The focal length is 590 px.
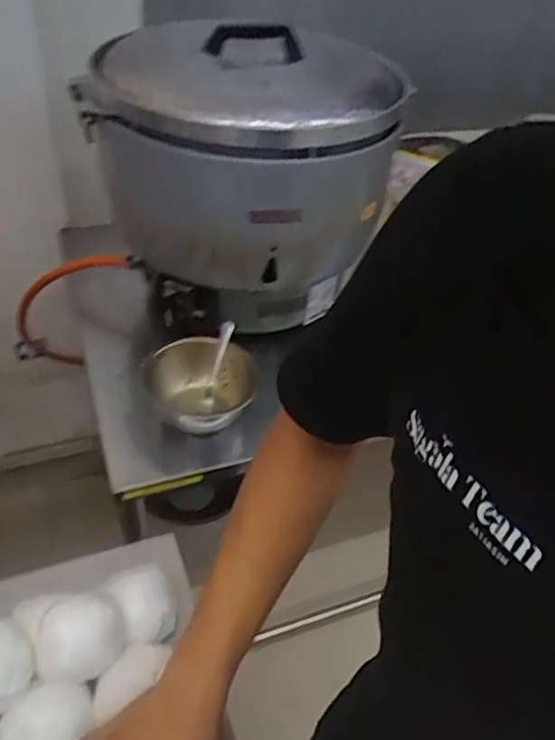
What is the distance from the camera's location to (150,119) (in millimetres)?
731

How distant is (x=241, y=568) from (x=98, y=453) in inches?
55.74

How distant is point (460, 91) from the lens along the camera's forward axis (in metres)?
1.222

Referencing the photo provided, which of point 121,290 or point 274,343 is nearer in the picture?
point 274,343

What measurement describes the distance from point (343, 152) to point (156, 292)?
40.9cm

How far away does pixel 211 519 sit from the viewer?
1399 millimetres

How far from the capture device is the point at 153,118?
28.82 inches

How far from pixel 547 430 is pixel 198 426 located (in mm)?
483

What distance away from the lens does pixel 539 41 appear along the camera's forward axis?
128.9 cm

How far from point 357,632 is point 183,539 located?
51.4 centimetres

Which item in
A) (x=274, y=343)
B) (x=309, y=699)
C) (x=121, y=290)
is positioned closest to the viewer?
(x=274, y=343)

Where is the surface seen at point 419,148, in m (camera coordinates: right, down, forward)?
(0.290, -0.450, 1.208)

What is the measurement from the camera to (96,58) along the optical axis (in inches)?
31.09

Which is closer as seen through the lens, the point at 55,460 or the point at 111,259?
the point at 111,259

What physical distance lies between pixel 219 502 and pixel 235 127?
37.34 inches

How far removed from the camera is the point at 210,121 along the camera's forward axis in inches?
27.90

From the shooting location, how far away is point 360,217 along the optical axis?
86.4 centimetres

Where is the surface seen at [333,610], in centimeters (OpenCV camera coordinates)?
(14.1, 60.9, 150.7)

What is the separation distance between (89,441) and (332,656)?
90.1 cm

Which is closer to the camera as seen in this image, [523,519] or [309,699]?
[523,519]

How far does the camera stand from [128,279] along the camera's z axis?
44.34 inches

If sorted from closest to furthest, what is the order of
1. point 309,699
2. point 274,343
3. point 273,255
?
1. point 273,255
2. point 274,343
3. point 309,699

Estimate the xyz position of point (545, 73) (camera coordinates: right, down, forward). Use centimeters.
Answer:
(60.1, -66.4, 133.1)
